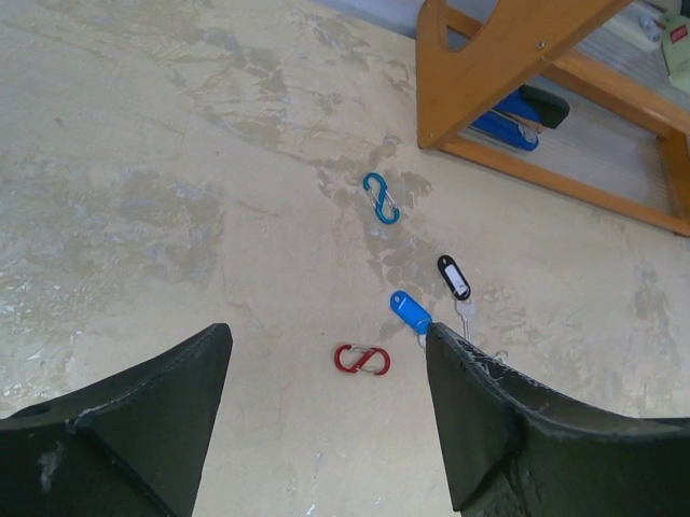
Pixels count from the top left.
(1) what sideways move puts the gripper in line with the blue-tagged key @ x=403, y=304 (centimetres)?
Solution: Close to 5.7 centimetres right.
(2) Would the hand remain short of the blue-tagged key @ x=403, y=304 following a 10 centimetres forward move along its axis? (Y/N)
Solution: Y
